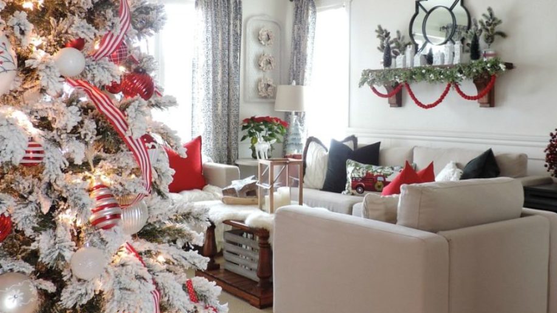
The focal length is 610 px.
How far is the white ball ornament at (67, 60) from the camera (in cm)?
143.5
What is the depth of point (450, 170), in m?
4.582
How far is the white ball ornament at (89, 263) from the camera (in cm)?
142.2
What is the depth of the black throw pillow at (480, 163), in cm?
445.7
